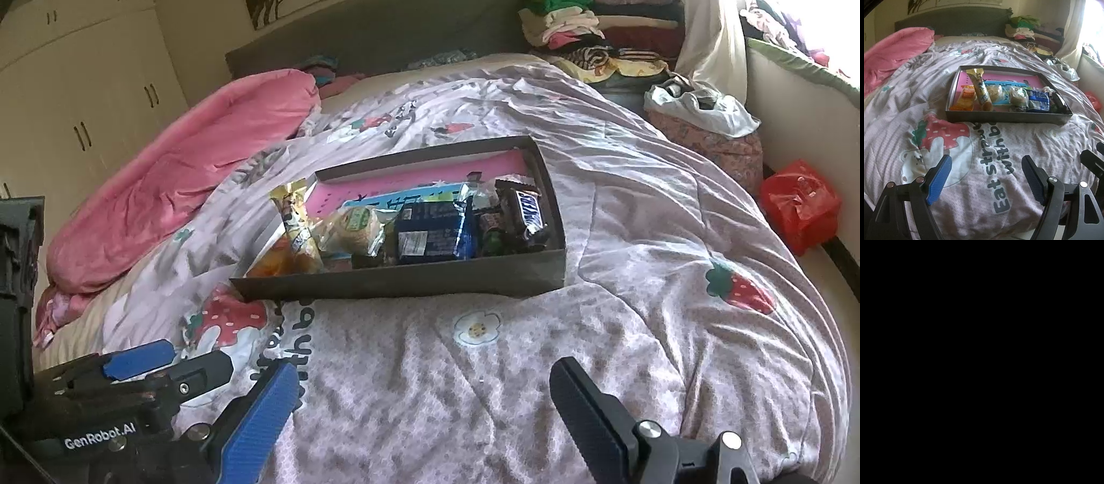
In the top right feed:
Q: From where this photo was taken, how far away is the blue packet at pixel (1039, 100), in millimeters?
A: 236 millimeters
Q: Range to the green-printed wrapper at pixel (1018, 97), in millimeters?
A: 210 millimeters
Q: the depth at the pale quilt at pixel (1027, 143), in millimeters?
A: 206 millimeters
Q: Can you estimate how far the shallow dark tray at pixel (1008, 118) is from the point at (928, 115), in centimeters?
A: 16 centimeters
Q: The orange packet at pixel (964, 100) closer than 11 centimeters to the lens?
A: No
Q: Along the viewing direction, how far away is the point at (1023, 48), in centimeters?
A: 75 centimeters
